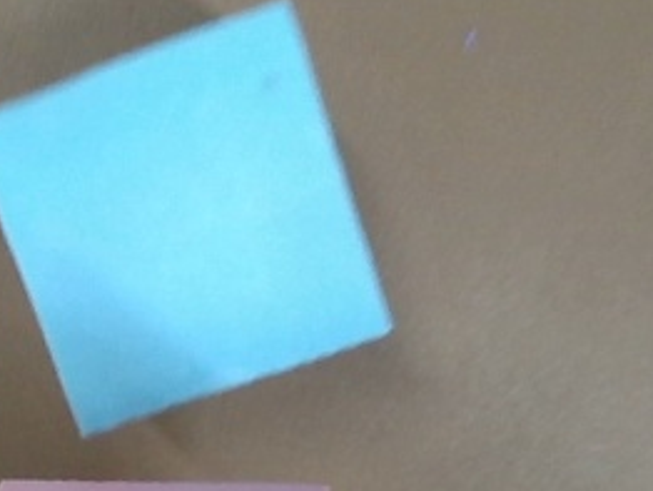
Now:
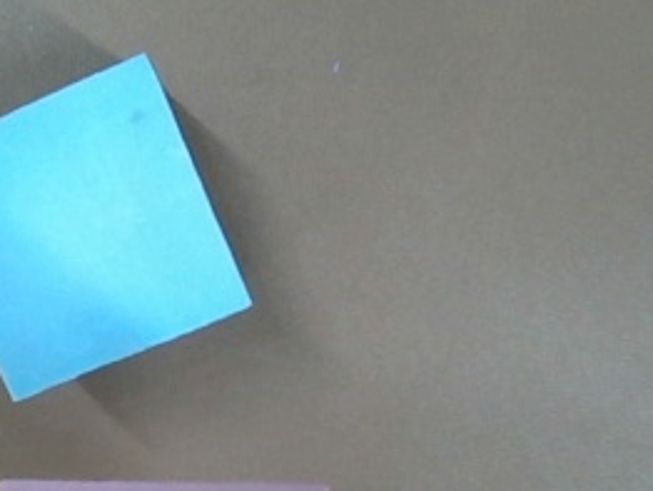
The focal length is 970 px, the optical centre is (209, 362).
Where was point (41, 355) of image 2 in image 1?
[122, 374]
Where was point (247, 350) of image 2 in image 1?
[337, 370]
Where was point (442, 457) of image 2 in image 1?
out of view
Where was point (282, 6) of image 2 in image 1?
out of view
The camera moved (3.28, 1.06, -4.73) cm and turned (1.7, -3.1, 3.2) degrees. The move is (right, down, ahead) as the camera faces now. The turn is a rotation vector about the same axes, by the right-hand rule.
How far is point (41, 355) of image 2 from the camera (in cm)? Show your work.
In image 1: (122, 374)
Lens distortion: small
Without the rotation = (122, 374) rotated by (-1.7, 3.1, -3.2) degrees = (176, 406)
Shift in x = 176 - 41 = 135 px
Pixels from centre = 176 - 209 = -33 px
Depth = (focal length * move right - pixels from centre * move ahead) / shift = (970 * 3.28 - (-33) * (-4.73)) / 135 = (3181.6 - 156.09) / 135 = 3025.51 / 135 = 22.4 cm
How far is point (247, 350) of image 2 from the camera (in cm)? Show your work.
In image 1: (337, 370)
Lens distortion: small
Without the rotation = (337, 370) rotated by (-1.7, 3.1, -3.2) degrees = (392, 390)
Shift in x = 392 - 247 = 145 px
Pixels from centre = 392 - 209 = 183 px
Depth = (focal length * move right - pixels from centre * move ahead) / shift = (970 * 3.28 - 183 * (-4.73)) / 145 = (3181.6 - (-865.59)) / 145 = 4047.19 / 145 = 27.9 cm
